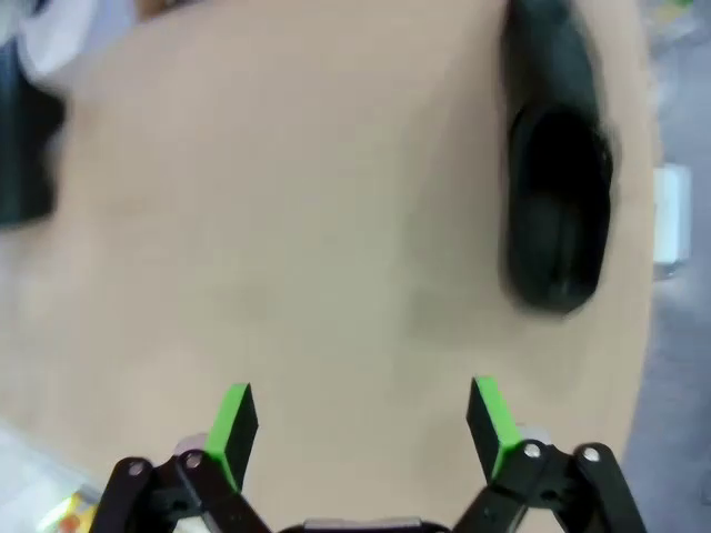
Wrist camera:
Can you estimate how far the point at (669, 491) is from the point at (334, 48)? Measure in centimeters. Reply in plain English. My estimate is 172.4 centimeters.
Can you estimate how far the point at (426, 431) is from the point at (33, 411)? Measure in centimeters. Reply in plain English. My estimate is 59.1 centimeters.
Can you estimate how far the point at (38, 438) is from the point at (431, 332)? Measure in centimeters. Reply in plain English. My estimate is 63.3 centimeters.
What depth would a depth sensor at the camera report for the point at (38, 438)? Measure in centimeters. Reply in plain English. Estimated at 46.8 centimeters.
